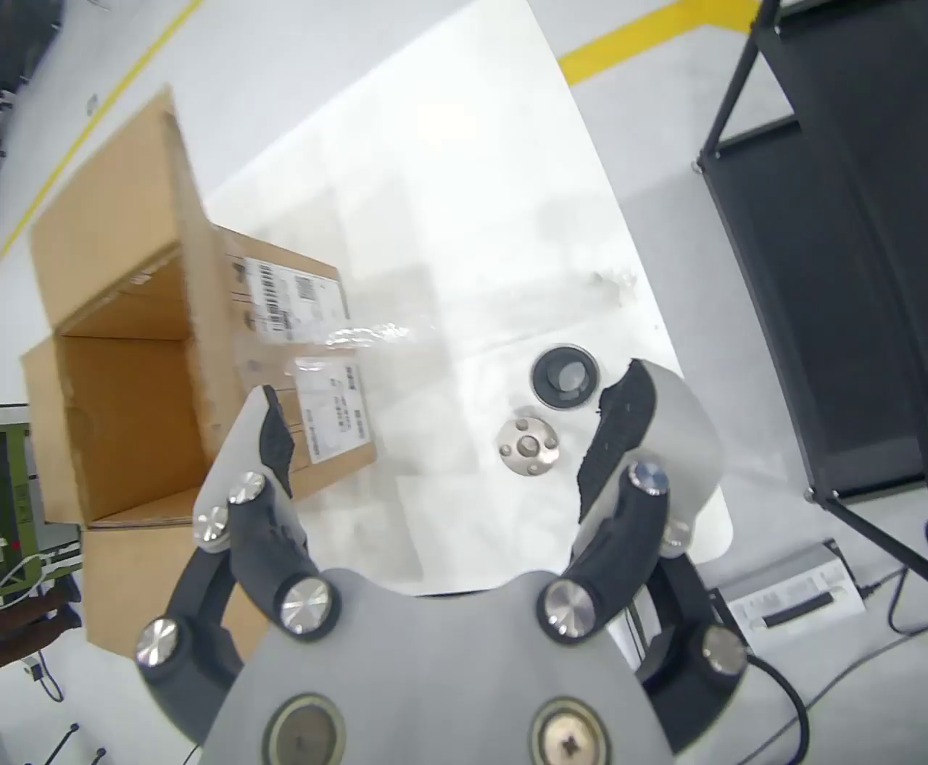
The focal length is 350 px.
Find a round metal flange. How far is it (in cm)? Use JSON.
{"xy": [526, 442], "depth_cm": 32.3}
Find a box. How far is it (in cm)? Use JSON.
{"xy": [172, 314], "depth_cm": 40.6}
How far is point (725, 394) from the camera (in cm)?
76.2
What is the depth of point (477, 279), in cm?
35.8
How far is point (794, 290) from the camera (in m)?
0.65
